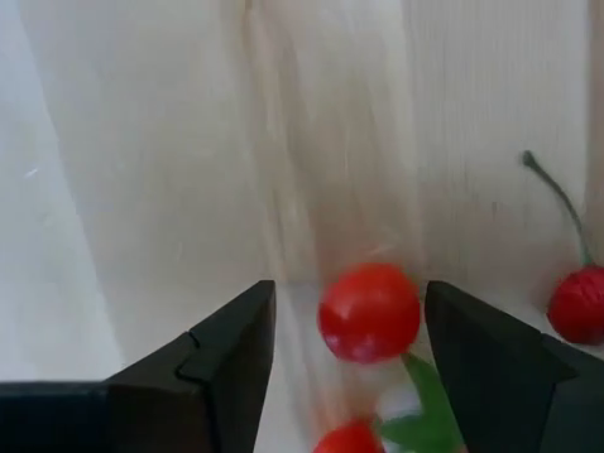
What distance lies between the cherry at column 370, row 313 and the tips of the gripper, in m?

0.012

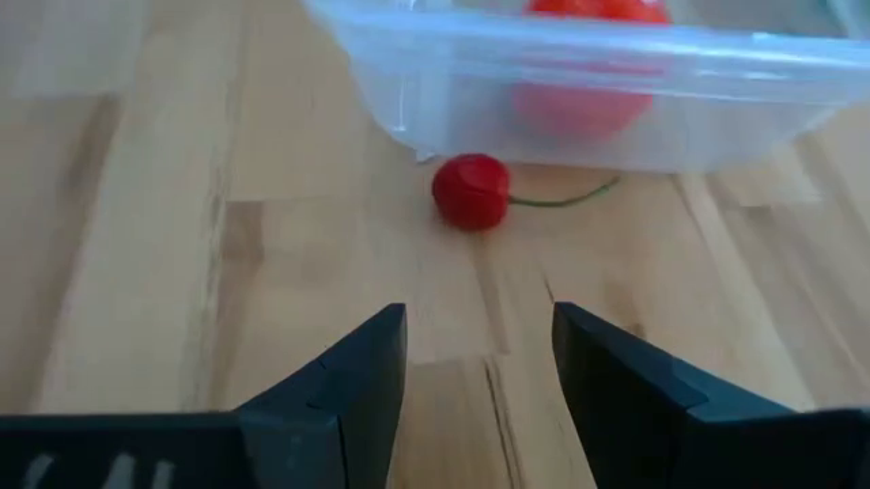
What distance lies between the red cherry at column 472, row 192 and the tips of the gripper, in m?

0.050

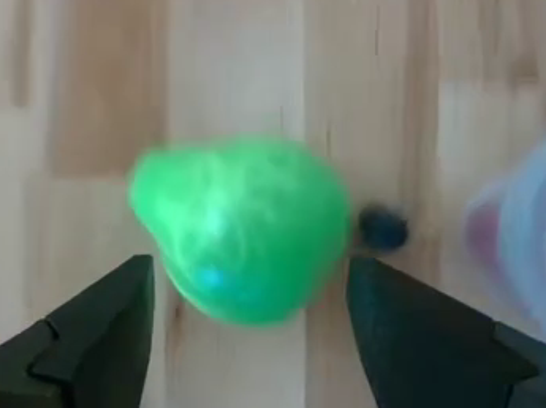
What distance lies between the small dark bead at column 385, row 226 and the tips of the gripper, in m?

0.064

